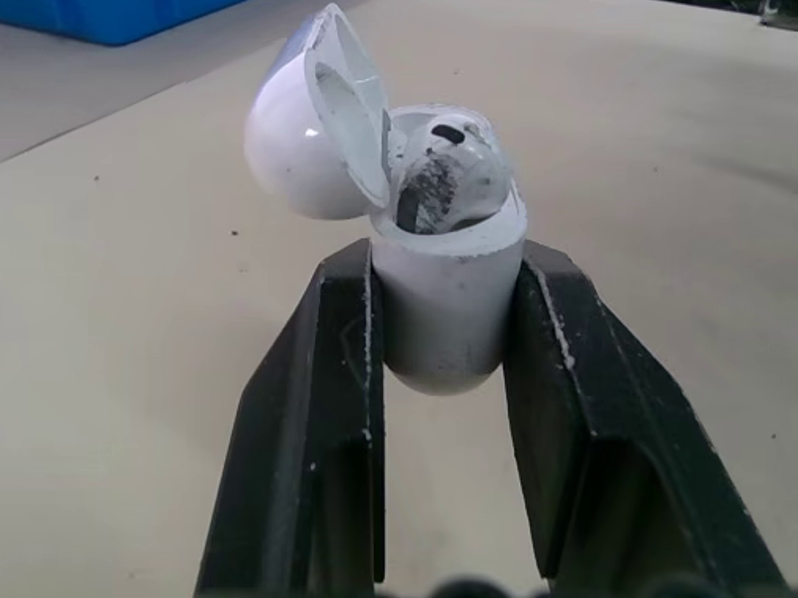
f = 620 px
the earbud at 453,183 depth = 8cm
